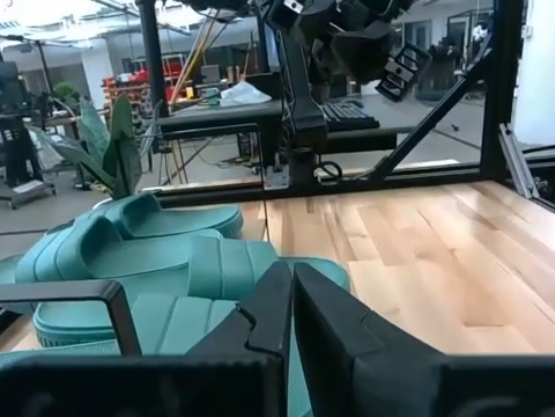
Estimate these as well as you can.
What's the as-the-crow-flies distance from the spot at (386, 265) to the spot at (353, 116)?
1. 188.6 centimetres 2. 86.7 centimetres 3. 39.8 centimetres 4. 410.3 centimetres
2. 86.7 centimetres
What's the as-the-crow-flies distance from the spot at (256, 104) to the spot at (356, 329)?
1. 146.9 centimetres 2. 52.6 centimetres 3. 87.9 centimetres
1. 146.9 centimetres
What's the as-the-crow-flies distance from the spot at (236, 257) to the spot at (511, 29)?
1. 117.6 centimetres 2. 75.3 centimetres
2. 75.3 centimetres
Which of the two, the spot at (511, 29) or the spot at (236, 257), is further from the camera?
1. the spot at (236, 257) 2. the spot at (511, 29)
2. the spot at (511, 29)
